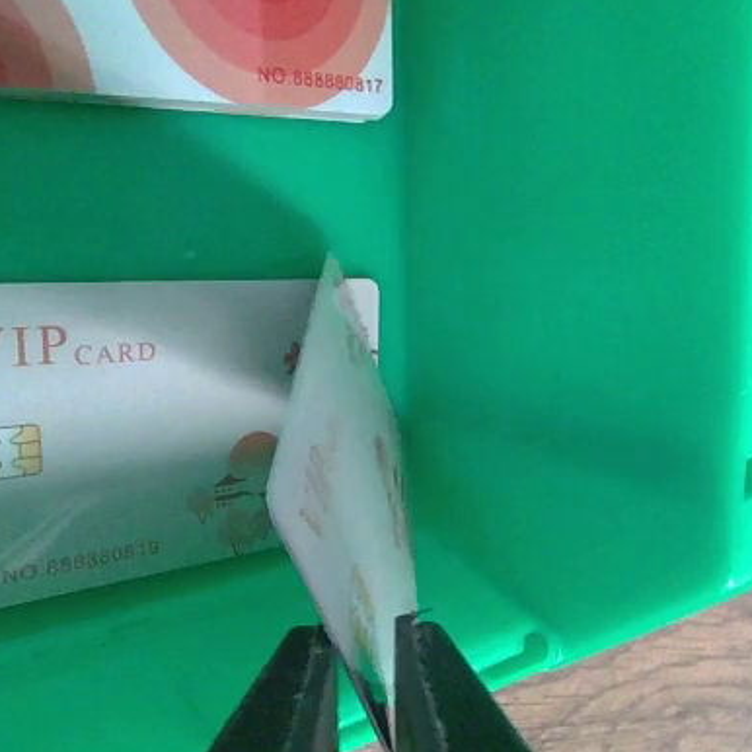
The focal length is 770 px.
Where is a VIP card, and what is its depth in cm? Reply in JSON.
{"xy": [102, 443], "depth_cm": 13.1}
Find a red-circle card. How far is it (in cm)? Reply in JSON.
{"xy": [121, 4], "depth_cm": 11.8}
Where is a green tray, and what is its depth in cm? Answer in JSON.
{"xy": [589, 306], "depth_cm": 12.4}
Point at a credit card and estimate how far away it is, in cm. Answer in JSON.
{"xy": [345, 482], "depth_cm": 10.7}
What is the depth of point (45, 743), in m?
0.10
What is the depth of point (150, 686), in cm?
11.6
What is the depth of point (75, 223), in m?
0.12
